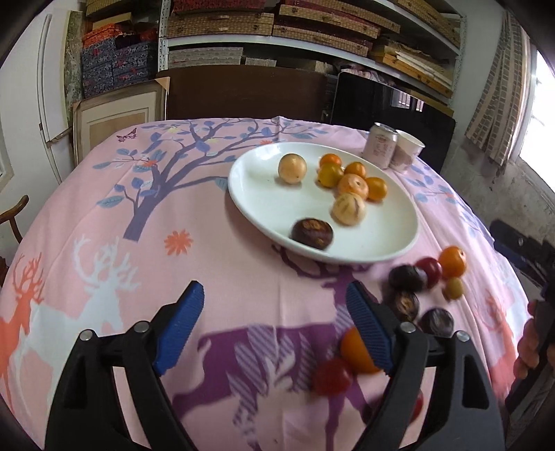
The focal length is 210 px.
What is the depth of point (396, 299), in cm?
16.7
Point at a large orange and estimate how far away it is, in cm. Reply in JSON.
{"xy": [355, 354], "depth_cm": 12.1}
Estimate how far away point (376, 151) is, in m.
0.388
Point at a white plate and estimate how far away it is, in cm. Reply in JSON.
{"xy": [388, 230], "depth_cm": 25.2}
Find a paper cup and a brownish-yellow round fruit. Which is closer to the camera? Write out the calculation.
Paper cup: pixel (409, 146), depth ≈ 36.3 cm
Brownish-yellow round fruit: pixel (291, 168), depth ≈ 28.0 cm
Depths: 28.0 < 36.3
Closer to the camera: brownish-yellow round fruit
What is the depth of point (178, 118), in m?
0.923
